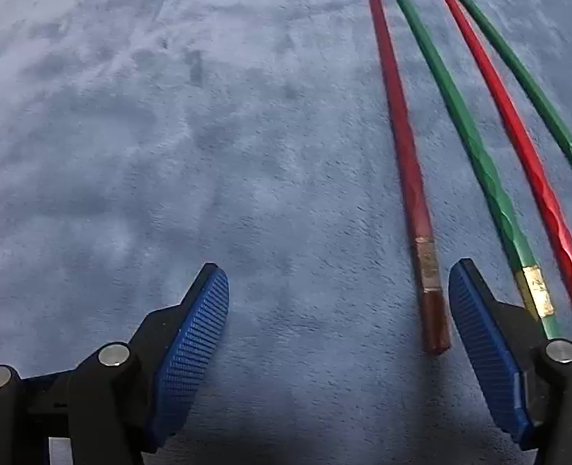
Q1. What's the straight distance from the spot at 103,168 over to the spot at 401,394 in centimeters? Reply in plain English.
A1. A straight line from the spot at 103,168 to the spot at 401,394 would be 13.4 cm long.

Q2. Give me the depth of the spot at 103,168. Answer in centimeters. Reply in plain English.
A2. The spot at 103,168 appears at a camera distance of 15.8 cm.

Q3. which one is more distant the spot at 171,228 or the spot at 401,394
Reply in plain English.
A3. From the camera's viewpoint, the farther of the spot at 171,228 and the spot at 401,394 is the spot at 171,228.

